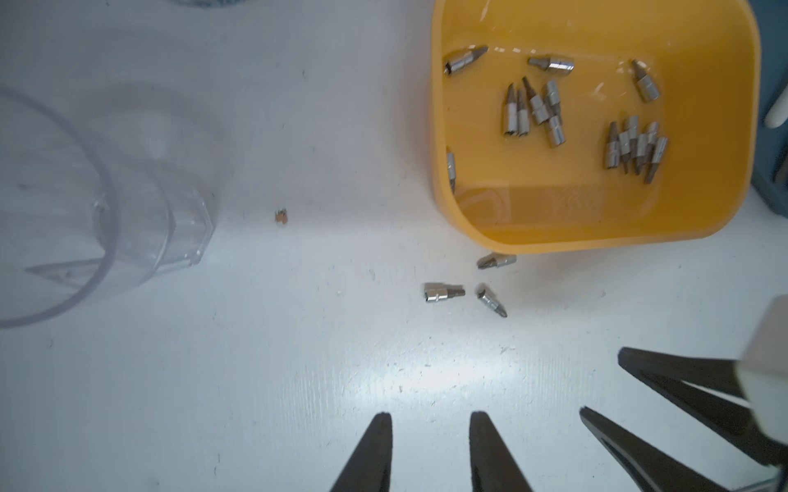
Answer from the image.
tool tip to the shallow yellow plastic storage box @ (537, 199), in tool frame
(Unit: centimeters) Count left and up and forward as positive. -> [-11.5, +2.0, +17.6]
